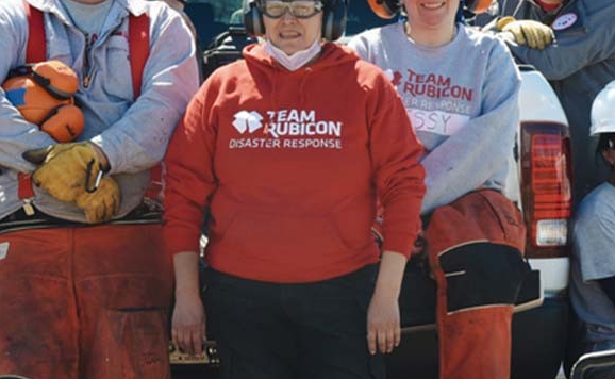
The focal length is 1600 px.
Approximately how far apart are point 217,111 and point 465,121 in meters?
0.78

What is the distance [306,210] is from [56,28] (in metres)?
0.89

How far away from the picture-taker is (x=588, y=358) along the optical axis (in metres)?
3.93

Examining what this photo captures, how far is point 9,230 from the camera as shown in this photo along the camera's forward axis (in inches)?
174

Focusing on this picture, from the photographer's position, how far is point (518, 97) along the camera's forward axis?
4.71 meters

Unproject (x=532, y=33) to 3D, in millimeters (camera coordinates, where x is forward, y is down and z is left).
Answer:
(5320, -514, -739)

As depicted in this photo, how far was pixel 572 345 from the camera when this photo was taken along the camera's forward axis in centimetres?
510

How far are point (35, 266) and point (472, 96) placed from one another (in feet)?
4.49

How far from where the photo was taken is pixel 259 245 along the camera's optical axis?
4.30 m

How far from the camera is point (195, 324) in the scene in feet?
14.3

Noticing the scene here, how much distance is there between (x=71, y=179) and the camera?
417 centimetres

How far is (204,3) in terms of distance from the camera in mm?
6091

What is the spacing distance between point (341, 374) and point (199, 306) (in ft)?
1.40

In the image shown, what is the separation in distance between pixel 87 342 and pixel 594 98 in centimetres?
215

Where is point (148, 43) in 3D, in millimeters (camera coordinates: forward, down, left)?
(4538, -418, 454)

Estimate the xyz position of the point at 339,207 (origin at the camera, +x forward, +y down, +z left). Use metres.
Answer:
(4.31, 0.05, -0.09)

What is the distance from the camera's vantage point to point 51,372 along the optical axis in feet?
14.2

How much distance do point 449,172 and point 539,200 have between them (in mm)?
367
